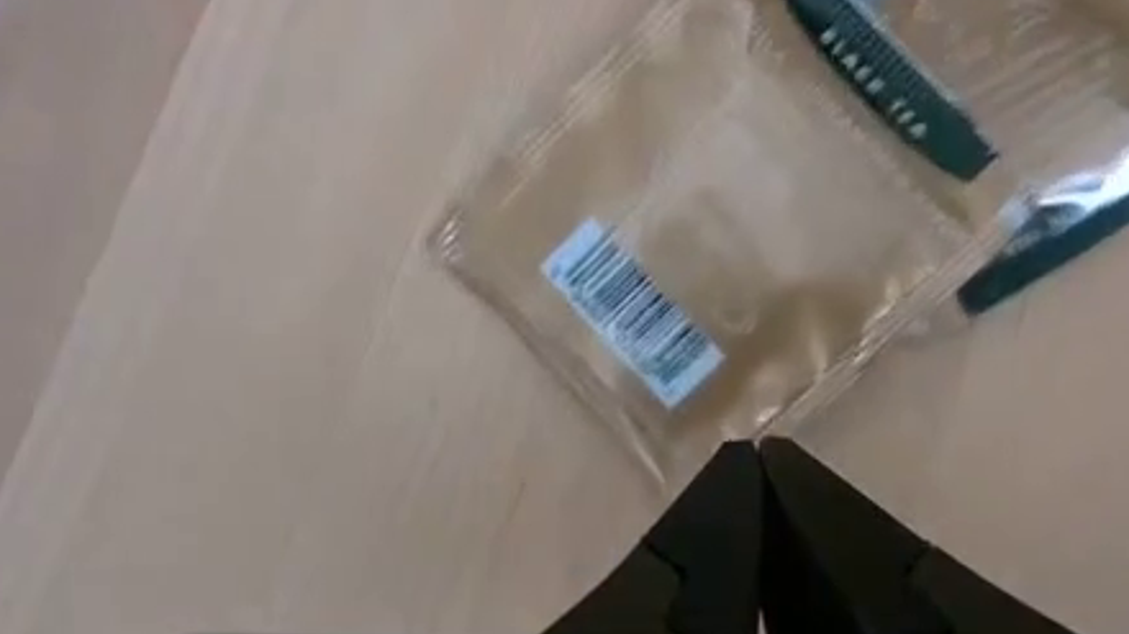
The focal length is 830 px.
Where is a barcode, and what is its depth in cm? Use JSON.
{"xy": [640, 324], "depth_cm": 13.9}
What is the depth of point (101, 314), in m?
0.136
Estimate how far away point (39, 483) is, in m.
0.134
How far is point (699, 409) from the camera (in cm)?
13.9
